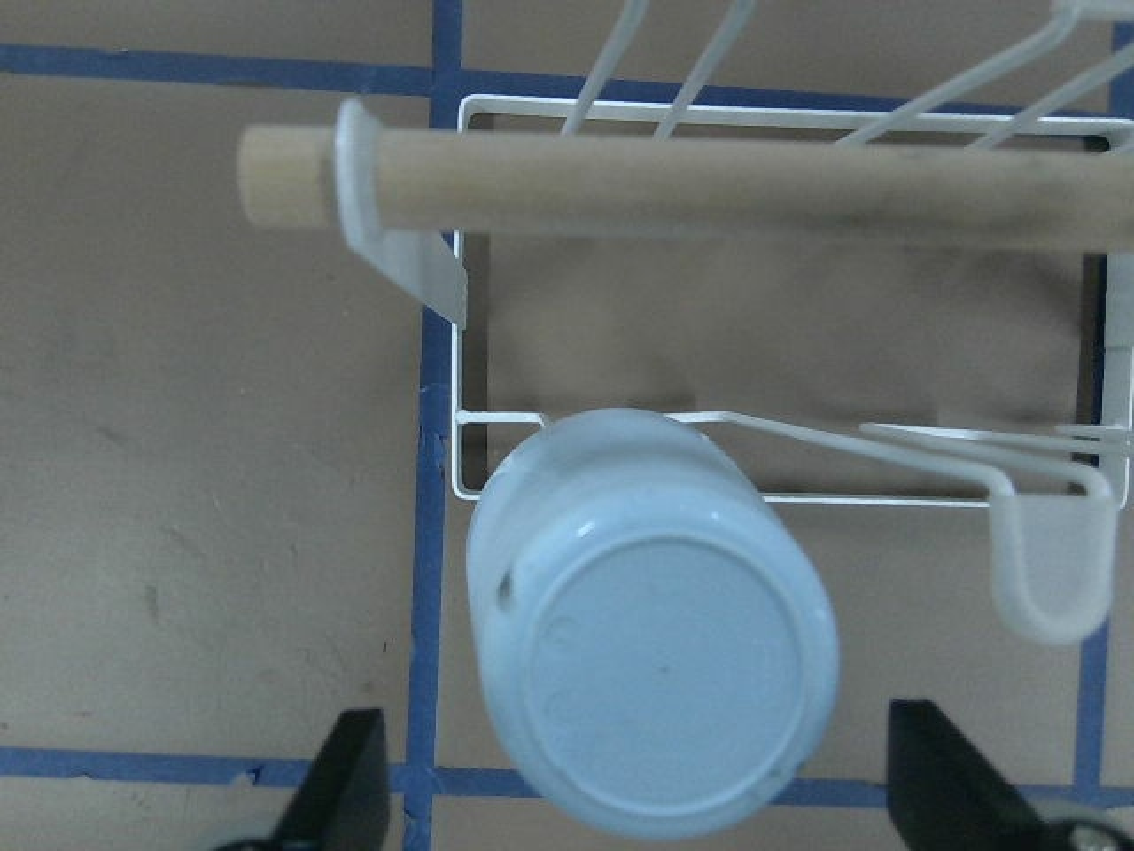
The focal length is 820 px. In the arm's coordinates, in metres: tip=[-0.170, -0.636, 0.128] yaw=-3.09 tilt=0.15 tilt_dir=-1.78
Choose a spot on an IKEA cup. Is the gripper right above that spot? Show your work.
IKEA cup: pixel (654, 683)
Going straight down, the gripper lands at: (631, 722)
Offset right in the image ≈ 0.001 m
Offset up in the image ≈ 0.017 m
Image right, in the arm's axes = (cos(yaw), sin(yaw)) = (cos(-3.09), sin(-3.09)) = (-0.999, -0.052)
Image up, in the arm's axes = (-sin(yaw), cos(yaw)) = (0.052, -0.999)
Move = offset right * image right + offset up * image up = 0.001 * (-0.999, -0.052) + 0.017 * (0.052, -0.999) = (0.000, -0.017) m
Goal = tip + move = (-0.170, -0.636) + (0.000, -0.017) = (-0.170, -0.653) m
Distance to move = sqrt(0.000^2 + (-0.017)^2) = 0.017 m
Lined up (within 0.02 m)? 0.017 < 0.02, so yes
